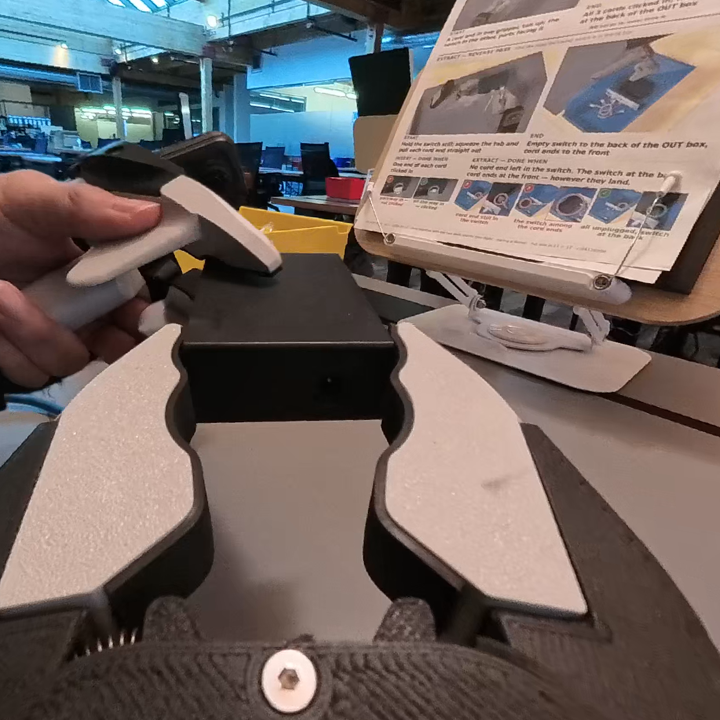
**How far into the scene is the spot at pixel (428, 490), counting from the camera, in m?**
Roughly 0.080 m.

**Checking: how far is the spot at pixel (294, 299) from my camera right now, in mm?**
Looks like 137 mm.

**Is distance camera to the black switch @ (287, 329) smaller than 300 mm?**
Yes

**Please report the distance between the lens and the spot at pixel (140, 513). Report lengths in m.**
Depth: 0.068 m.

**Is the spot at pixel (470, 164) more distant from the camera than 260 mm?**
Yes

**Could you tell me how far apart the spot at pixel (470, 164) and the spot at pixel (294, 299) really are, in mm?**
Just about 382 mm.

